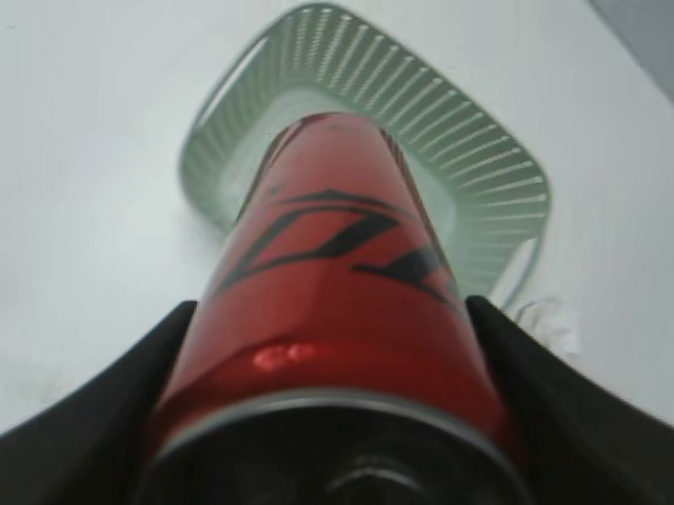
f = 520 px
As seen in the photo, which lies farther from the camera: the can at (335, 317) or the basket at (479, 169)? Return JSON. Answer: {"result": "basket"}
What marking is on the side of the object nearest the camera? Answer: Black angular lettering or logo
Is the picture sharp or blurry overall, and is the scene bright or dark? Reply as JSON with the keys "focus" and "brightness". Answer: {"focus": "blurry", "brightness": "bright"}
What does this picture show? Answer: A shiny red can is held close to the camera between dark gripper fingers, above a pale green slotted basket on a white surface.
